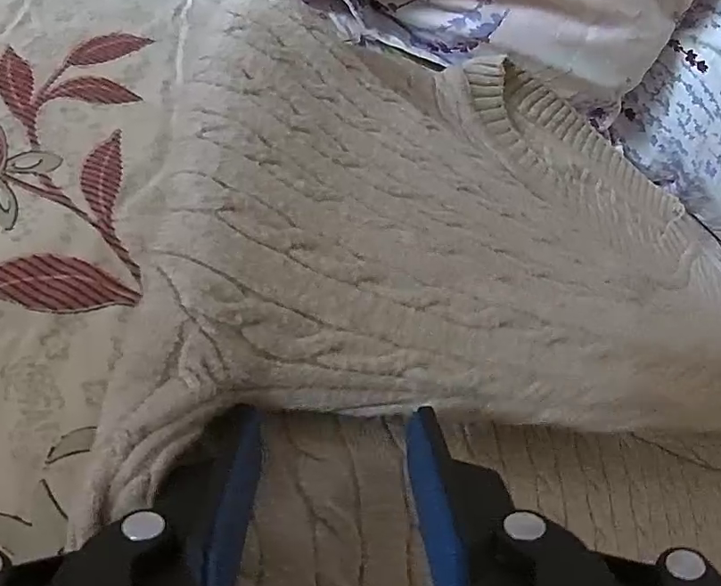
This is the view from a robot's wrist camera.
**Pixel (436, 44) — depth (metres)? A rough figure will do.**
It's roughly 0.25 m from the lens.

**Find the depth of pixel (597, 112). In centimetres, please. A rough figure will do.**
Depth: 30 cm.

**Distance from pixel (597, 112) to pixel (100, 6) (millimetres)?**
Somewhere around 273 mm.

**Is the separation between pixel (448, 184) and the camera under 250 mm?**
yes

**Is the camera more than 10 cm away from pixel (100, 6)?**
yes

